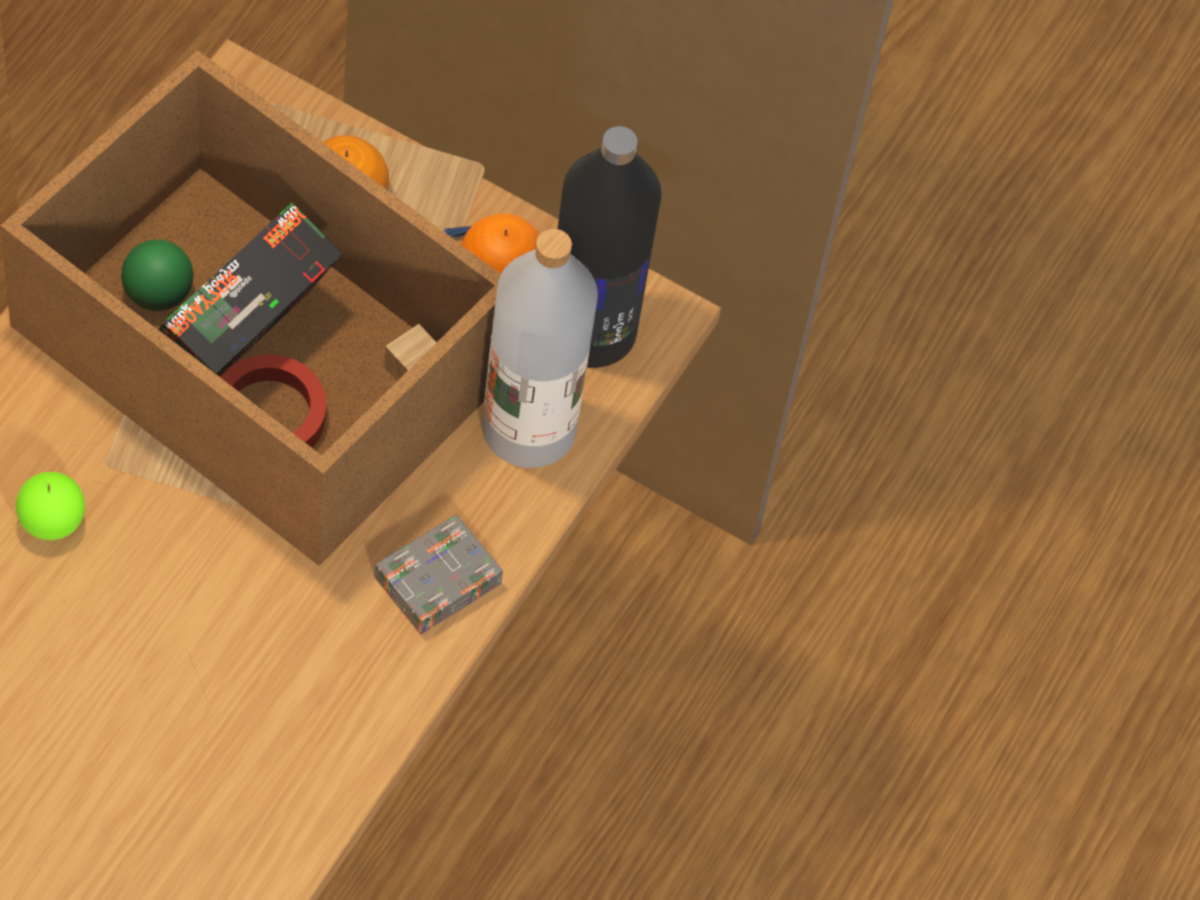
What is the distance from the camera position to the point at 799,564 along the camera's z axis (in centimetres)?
440.2

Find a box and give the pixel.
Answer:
(252, 291)

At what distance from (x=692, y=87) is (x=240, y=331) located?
618 millimetres

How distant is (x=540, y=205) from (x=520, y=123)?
13.2 cm

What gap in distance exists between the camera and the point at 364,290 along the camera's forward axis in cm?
353.5

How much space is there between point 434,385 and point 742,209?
2.106 feet

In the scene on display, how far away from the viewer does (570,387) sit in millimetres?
3355

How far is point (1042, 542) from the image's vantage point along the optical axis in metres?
4.445

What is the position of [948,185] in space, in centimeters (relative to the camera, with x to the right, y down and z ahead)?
(43.5, -33.0, 468.9)

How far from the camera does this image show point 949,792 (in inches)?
168.16

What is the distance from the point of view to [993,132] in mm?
4735

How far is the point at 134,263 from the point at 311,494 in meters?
0.323

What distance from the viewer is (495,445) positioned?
3.452 metres

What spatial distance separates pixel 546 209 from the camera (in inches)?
160.84

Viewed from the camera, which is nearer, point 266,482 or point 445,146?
point 266,482

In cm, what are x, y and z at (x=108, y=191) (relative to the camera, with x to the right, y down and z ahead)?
(-45.1, -23.7, 345.3)

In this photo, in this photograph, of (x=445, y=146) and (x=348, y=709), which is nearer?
(x=348, y=709)
